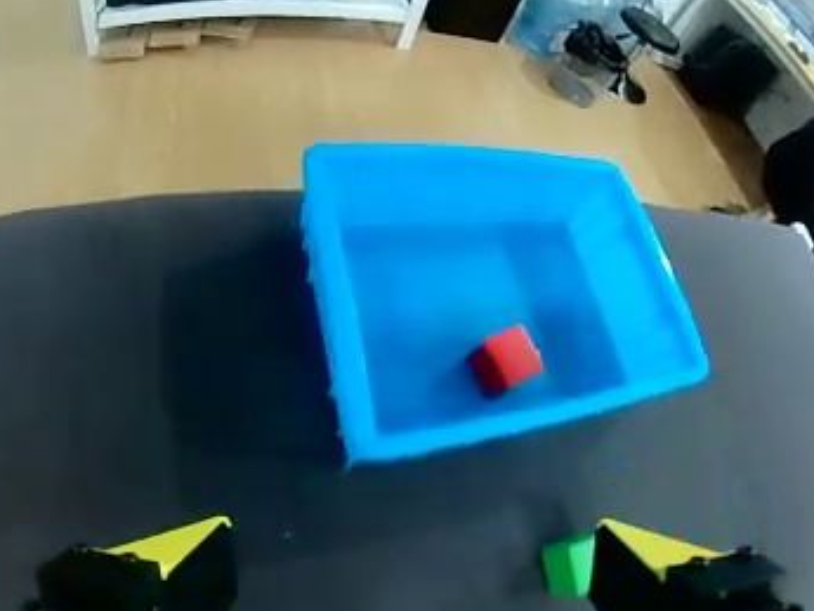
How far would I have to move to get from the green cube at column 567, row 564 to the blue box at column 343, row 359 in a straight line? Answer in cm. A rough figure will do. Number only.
17
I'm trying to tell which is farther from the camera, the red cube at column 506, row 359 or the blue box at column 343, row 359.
red cube
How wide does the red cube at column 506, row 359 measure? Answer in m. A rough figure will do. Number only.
0.04
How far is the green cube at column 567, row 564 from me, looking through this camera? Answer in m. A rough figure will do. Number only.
0.25
